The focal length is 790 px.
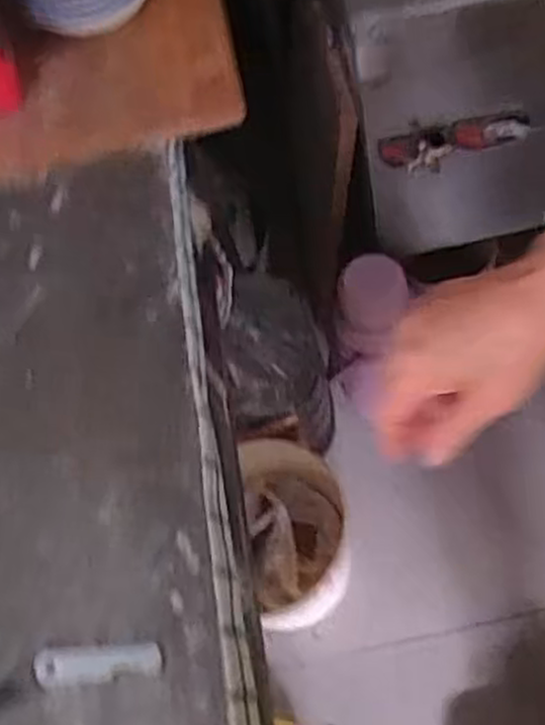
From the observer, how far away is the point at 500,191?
1.092 m

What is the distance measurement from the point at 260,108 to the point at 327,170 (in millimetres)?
182

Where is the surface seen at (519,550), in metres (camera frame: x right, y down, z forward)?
(0.409, 0.312, 1.303)

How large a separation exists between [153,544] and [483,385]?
0.923 feet

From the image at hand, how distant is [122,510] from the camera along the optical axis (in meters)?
0.601

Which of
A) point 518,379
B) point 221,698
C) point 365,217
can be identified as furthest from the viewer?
point 365,217

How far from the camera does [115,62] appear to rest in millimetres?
765

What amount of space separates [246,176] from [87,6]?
69.8 centimetres

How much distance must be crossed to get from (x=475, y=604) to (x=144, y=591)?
0.876 m

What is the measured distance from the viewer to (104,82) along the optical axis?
0.766 m

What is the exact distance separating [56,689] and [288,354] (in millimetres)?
680

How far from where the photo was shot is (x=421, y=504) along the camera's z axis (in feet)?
4.347

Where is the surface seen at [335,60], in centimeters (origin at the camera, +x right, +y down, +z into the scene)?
(9.7, -46.6, 119.7)

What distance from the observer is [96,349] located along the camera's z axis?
2.427ft

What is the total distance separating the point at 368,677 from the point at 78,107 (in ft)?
3.193

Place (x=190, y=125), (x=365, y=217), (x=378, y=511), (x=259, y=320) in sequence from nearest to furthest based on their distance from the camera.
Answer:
(x=190, y=125) → (x=259, y=320) → (x=378, y=511) → (x=365, y=217)

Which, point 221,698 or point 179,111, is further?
point 179,111

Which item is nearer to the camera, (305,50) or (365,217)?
(305,50)

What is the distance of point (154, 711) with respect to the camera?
1.768 ft

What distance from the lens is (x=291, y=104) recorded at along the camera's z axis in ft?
4.369

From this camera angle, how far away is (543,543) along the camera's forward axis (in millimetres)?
1298

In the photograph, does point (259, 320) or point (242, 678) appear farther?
point (259, 320)

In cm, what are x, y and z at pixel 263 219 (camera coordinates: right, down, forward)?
(-1.6, -27.9, 153.6)
